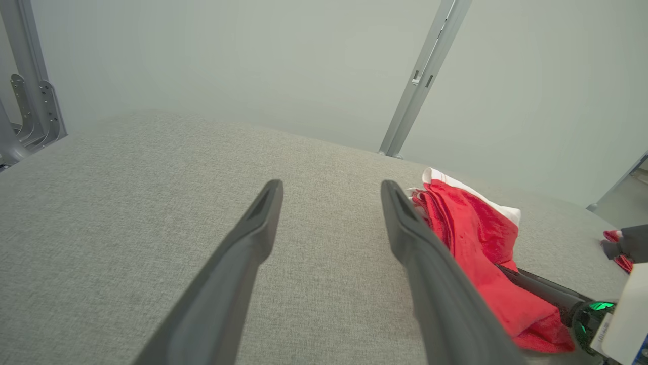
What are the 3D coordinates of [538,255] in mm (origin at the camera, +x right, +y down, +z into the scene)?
(288, 114, 324)

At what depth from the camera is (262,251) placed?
81 mm

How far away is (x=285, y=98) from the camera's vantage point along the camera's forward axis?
715 millimetres

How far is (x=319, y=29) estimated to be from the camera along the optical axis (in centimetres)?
62.3

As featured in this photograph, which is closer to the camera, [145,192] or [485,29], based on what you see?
[145,192]

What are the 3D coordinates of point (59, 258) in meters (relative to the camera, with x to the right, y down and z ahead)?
(-0.201, 0.066, 0.174)

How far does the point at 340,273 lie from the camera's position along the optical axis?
22.4cm

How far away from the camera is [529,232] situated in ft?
1.203

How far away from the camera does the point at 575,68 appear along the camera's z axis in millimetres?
695

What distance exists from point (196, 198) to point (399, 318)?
0.224 meters

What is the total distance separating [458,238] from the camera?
21.0cm

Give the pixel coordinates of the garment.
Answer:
(476, 243)

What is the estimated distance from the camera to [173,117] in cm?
40.7

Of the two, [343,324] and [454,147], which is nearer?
[343,324]

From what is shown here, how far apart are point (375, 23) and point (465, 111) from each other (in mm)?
386

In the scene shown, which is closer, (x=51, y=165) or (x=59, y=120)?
(x=51, y=165)

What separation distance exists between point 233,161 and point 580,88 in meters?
1.021

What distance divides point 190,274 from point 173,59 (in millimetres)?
658
